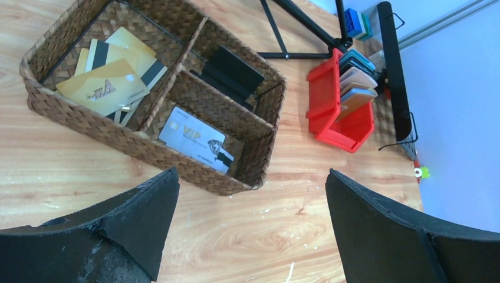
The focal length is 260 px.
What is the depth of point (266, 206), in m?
0.41
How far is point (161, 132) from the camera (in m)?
0.34
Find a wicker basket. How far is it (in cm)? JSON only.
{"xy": [169, 23], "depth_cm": 35.7}
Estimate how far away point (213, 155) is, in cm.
37.0
